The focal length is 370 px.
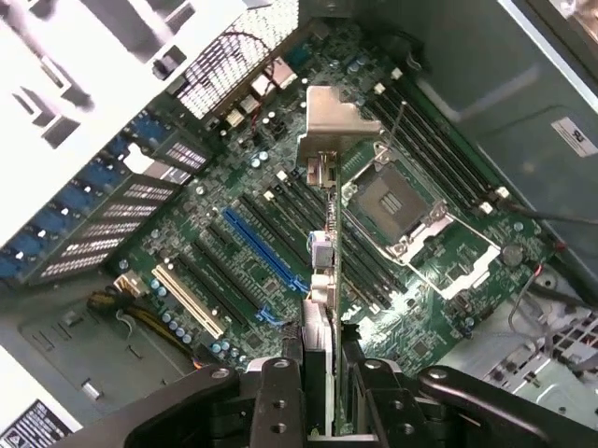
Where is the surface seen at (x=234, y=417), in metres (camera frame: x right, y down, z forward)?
(-0.017, 0.049, 0.095)

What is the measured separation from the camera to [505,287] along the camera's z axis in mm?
346

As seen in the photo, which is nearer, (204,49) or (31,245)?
(204,49)

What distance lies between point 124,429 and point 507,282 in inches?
14.10

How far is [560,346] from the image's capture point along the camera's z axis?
338 millimetres

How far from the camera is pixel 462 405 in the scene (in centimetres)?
9.1

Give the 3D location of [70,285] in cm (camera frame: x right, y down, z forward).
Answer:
(-17.9, 4.4, 28.6)

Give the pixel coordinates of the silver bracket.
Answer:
[332, 117]

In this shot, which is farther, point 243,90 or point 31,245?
point 243,90

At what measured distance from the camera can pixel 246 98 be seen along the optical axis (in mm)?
322

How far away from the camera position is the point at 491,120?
0.292 meters

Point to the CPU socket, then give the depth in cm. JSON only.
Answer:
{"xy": [392, 201], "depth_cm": 34.0}

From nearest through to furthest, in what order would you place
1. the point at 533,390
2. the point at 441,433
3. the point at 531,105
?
the point at 441,433 → the point at 531,105 → the point at 533,390

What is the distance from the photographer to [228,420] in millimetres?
95

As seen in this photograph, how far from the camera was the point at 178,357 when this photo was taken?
33.2 cm

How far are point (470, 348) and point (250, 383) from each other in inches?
12.80

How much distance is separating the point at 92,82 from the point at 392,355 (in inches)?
15.27

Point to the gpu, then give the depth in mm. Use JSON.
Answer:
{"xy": [325, 271], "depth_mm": 155}

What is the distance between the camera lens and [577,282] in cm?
36.1

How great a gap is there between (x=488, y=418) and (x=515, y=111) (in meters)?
0.245
